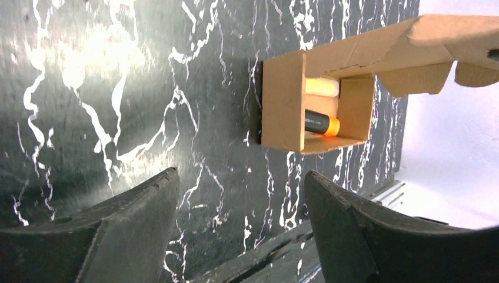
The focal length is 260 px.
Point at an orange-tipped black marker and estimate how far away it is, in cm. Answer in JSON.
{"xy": [321, 124], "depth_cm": 33.0}
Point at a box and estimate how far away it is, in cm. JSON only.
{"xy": [406, 52], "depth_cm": 22.9}
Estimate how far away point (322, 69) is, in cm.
21.8
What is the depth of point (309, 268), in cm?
40.9
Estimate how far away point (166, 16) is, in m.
0.190
